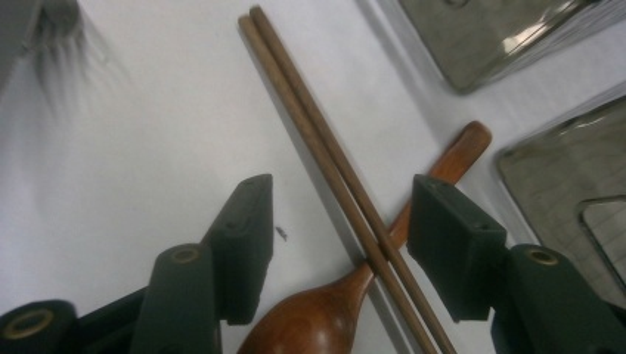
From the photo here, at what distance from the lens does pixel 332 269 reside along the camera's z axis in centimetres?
15.5

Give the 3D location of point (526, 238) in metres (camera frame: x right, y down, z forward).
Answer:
(0.114, 0.032, 0.170)

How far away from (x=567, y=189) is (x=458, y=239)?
0.10 metres

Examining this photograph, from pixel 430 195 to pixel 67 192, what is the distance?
0.16m

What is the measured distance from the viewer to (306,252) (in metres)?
0.15

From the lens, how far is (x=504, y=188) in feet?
0.57

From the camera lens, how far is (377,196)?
0.16 metres

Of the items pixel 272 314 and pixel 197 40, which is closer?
pixel 272 314

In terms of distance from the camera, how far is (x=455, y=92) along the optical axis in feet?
0.59

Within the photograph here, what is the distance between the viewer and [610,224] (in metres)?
0.13

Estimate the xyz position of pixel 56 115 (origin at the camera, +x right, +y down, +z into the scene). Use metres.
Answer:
(-0.122, -0.029, 0.152)

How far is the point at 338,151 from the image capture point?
16.1 centimetres

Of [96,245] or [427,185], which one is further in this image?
[96,245]

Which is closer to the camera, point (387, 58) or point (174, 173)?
point (174, 173)

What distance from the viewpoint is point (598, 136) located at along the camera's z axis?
11.9cm

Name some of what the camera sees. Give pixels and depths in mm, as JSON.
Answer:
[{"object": "chopsticks", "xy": [325, 158], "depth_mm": 159}]

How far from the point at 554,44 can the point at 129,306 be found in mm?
208

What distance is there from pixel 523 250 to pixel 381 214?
96mm
